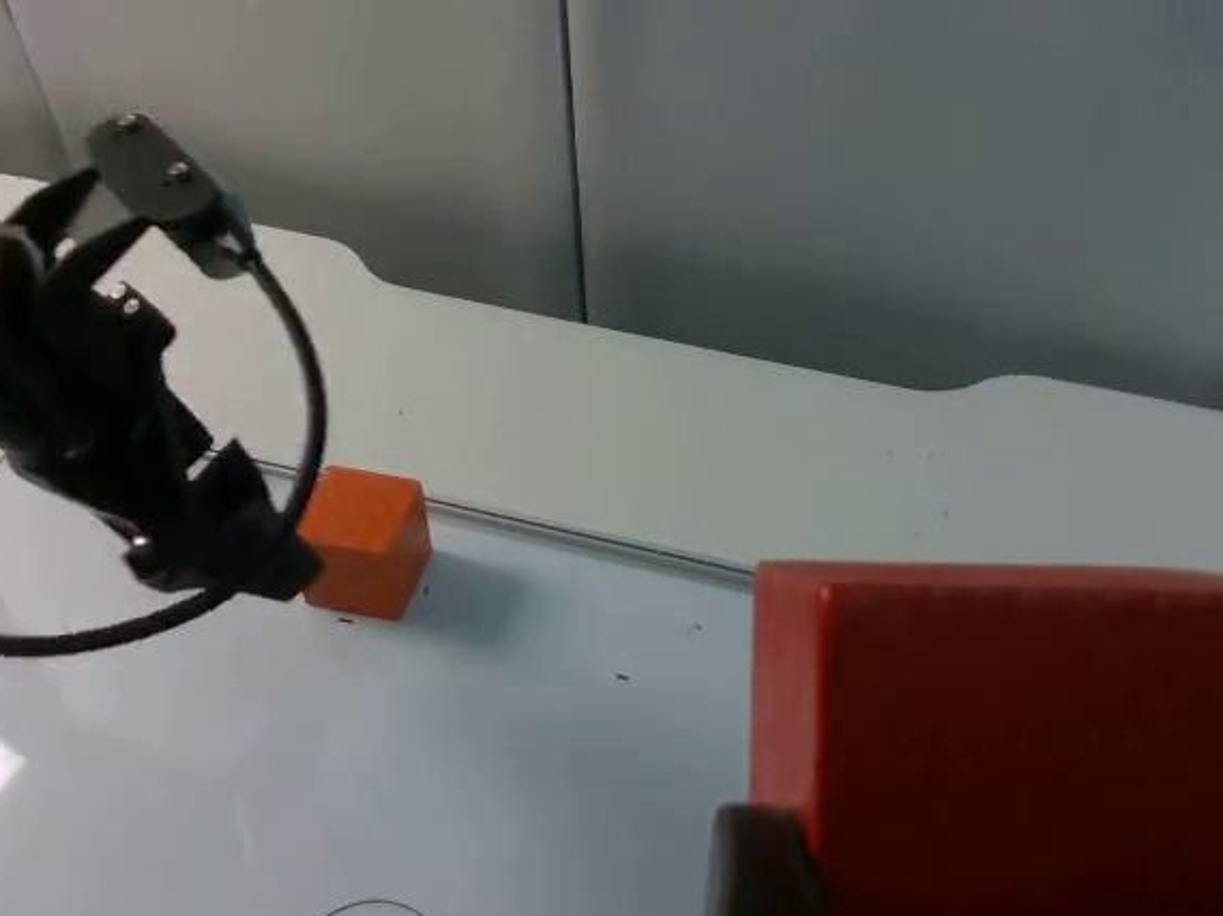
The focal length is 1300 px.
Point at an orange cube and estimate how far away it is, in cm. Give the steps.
Position in the image: (363, 524)
Opposite edges: (352, 613), (377, 473)
Size in the image = √((377 - 352)² + (613 - 473)²) = 142 px
Real size ≈ 6.9 cm
Distance from the camera = focal length × real size / size in the image = 1300 × 6.9 / 142 = 63.2 cm
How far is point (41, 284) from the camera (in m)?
0.401
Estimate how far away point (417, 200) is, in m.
0.849
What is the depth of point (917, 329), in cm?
77.3
